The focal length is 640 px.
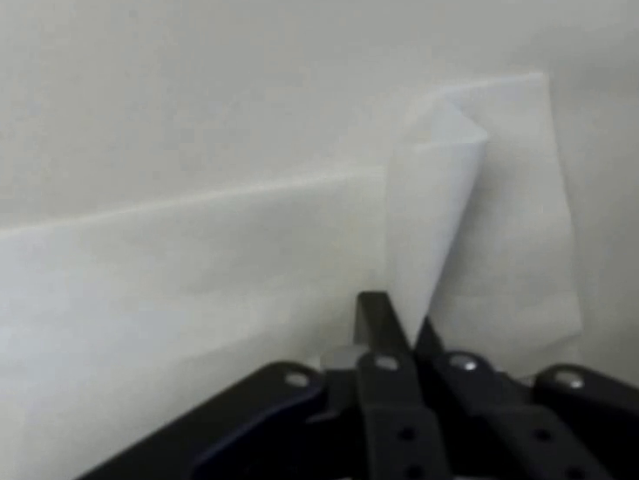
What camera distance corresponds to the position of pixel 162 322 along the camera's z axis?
0.164 metres

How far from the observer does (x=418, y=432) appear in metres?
0.098

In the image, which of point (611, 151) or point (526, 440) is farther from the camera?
point (611, 151)

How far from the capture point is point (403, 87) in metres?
0.170

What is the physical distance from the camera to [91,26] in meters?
0.153

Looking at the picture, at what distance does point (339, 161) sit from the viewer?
16.8 cm

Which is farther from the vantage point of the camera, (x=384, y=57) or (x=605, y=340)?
(x=605, y=340)

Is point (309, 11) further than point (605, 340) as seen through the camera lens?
No

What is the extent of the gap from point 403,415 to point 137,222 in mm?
89

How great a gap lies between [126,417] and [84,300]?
0.109 feet

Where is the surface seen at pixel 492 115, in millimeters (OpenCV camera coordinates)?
(45, -33, 174)

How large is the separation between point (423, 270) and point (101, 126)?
0.291ft

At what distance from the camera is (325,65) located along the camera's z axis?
0.165 metres

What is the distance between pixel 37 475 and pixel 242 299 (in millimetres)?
72

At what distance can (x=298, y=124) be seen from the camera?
16.5cm

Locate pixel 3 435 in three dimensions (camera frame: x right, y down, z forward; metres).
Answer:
(-0.083, 0.051, 0.159)

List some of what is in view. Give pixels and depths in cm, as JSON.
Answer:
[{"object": "napkin", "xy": [124, 322], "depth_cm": 16.2}]

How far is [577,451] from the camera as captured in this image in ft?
0.314
